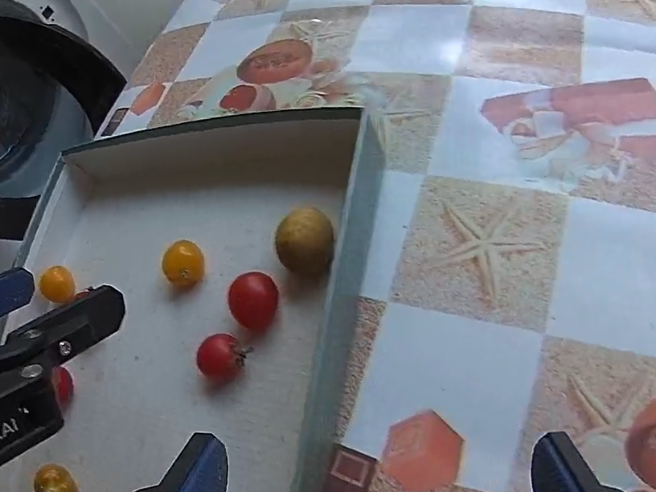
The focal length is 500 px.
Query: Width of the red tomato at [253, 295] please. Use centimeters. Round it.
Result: 2 centimetres.
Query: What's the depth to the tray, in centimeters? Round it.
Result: 25 centimetres.
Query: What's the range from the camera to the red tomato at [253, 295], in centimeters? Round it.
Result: 20 centimetres.
